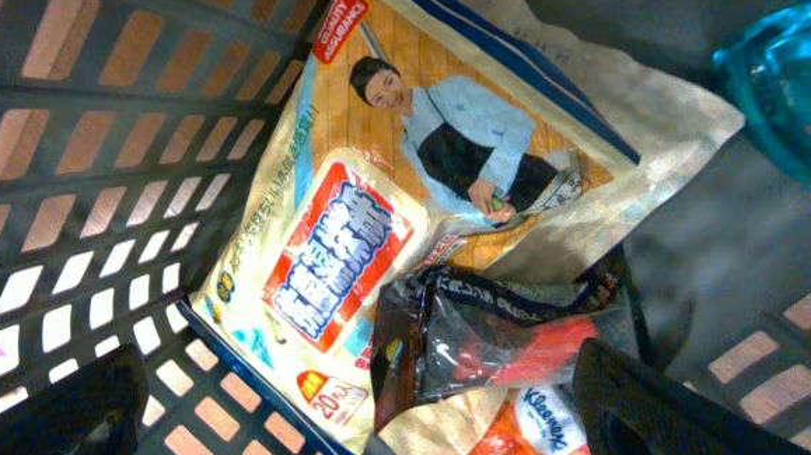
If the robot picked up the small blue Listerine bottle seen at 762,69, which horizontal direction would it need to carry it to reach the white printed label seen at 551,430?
left

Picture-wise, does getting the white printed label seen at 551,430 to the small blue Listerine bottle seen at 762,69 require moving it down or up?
up

